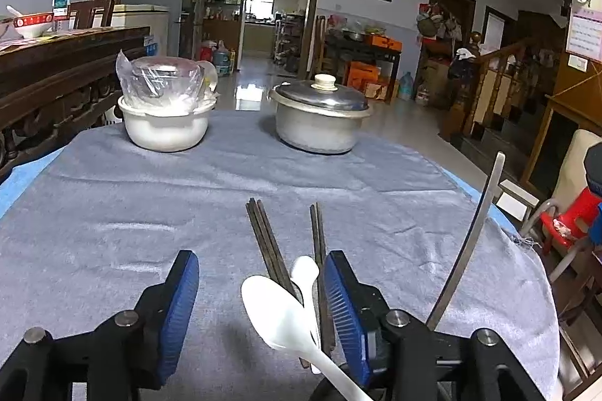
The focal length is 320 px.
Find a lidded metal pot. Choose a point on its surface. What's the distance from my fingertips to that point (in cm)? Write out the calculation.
Where the fingertips would meet: at (258, 259), depth: about 13.1 cm
Lidded metal pot: at (319, 122), depth: about 57.6 cm
Ahead = object depth - fingertip depth = 57.6 - 13.1 = 44.5 cm
Right of the fingertips: about 11.3 cm
Down from the fingertips: about -13.5 cm
Distance = sqrt(ahead^2 + right^2 + down^2) = sqrt(44.5^2 + 11.3^2 + (-13.5)^2) = 47.9 cm
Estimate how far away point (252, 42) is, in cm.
478.8
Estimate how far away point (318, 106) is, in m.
0.566
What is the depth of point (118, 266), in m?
0.300
